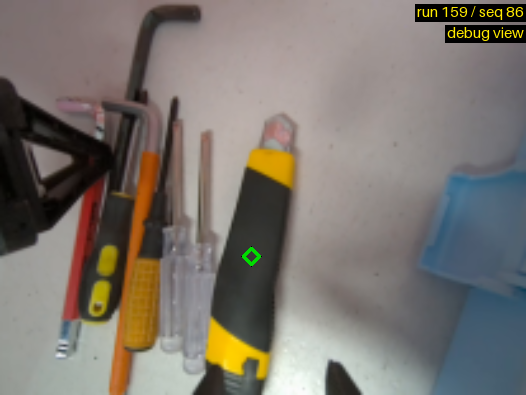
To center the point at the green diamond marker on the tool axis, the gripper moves 0.9cm left and 0.7cm up.
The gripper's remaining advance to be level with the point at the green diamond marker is 6.6cm.
